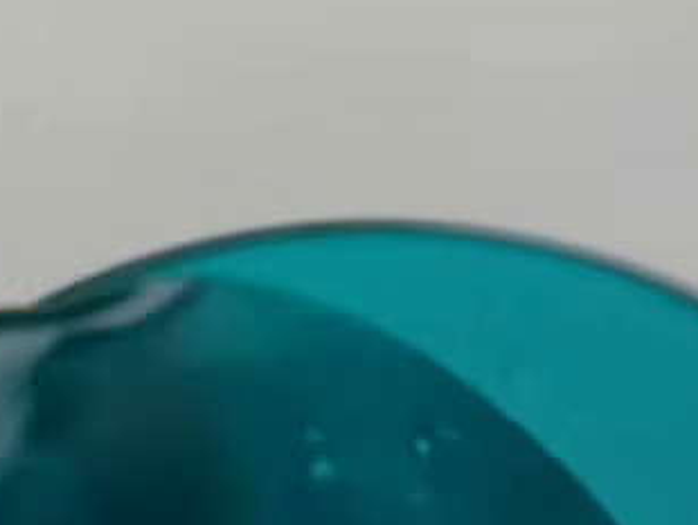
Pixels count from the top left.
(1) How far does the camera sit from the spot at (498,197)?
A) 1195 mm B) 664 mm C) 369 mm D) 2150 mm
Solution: C
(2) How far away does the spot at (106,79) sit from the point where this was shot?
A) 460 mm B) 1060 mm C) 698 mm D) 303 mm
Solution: D
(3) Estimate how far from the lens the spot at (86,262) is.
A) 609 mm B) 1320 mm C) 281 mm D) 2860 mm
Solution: C
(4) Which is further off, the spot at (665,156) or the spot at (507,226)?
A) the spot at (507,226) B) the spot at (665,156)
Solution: B
